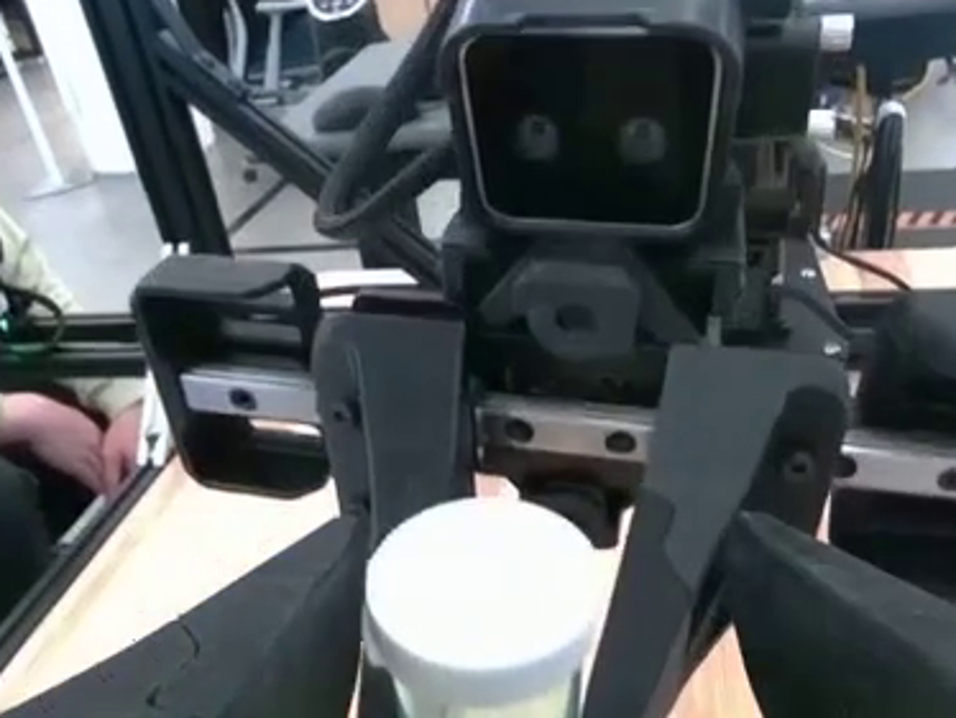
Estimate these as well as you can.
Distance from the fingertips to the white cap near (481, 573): 2 centimetres.
